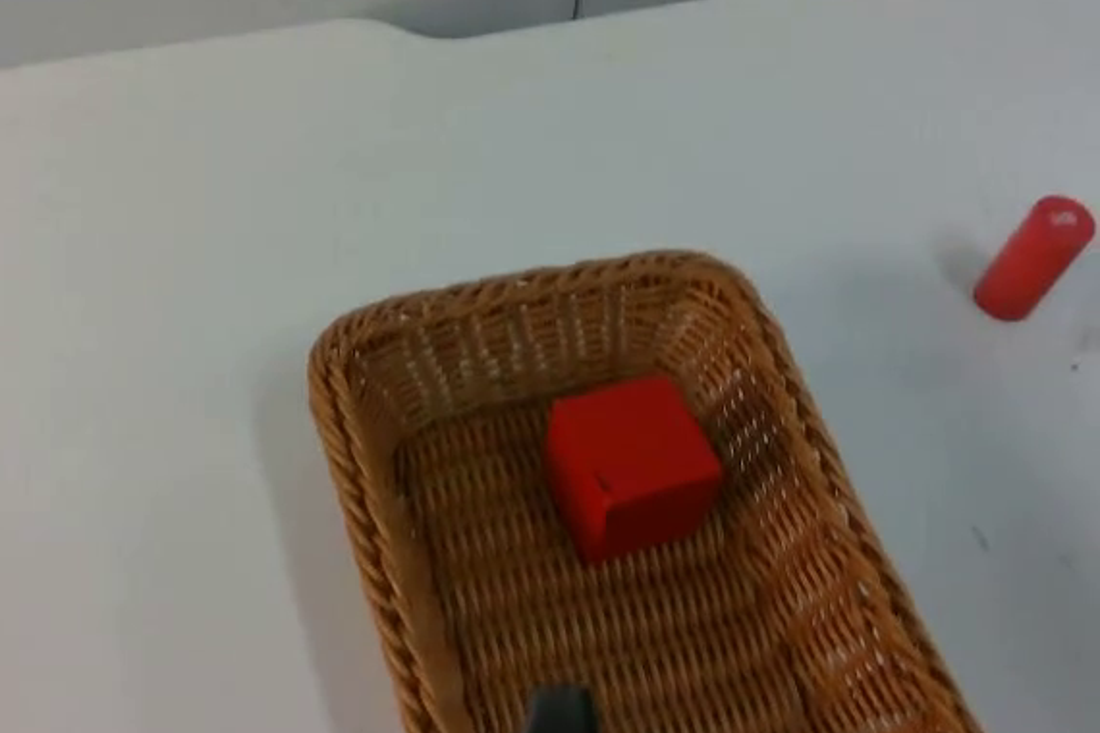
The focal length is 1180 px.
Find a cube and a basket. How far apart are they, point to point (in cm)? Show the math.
Cube: pixel (633, 465), depth ~ 43.9 cm
Basket: pixel (329, 398), depth ~ 44.8 cm
Gap across the image ~ 11.7 cm
Depth gap = 44.8 - 43.9 = 0.9 cm
Straight-line distance = sqrt(gap across the image**2 + depth gap**2) = sqrt(11.7**2 + 0.9**2) = 11.7 cm
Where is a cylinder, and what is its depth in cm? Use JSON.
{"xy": [1031, 259], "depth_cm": 54.0}
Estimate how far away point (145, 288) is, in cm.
54.9
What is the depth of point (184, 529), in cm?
48.7
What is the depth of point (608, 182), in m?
0.604
